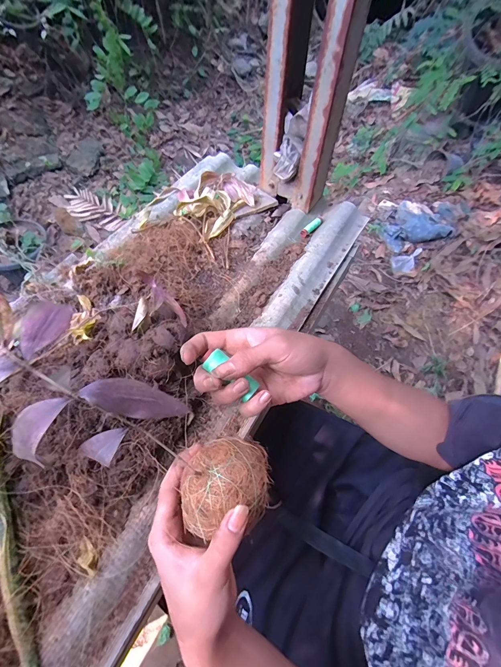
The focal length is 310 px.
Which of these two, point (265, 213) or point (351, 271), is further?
point (351, 271)

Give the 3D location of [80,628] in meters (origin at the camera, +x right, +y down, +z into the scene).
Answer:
(-0.159, 0.277, 0.295)

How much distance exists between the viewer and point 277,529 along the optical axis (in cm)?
44.0

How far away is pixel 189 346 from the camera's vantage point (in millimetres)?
268

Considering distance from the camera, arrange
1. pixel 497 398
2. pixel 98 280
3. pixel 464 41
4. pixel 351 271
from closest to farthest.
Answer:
pixel 98 280
pixel 497 398
pixel 351 271
pixel 464 41

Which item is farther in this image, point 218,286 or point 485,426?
point 218,286

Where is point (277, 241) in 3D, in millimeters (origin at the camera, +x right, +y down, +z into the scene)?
(49, -166, 563)

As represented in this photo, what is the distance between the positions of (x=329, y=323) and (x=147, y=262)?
37.67 inches

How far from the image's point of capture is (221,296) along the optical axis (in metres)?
0.50

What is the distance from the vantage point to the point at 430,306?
4.465 ft

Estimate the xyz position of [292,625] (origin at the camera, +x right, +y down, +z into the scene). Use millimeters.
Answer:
(50, 355, 381)

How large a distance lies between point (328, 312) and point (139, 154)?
75.10 inches

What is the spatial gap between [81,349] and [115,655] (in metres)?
0.31

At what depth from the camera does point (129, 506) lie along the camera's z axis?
0.35 metres

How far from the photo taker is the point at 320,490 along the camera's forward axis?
0.46 metres

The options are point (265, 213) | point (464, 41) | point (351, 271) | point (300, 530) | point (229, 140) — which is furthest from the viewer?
point (229, 140)

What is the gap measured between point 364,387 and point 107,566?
0.32m

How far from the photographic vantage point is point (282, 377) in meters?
0.29

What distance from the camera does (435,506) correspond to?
0.35 meters

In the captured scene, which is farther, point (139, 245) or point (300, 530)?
point (139, 245)

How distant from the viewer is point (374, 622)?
30.9 cm

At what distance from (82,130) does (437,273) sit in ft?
8.37
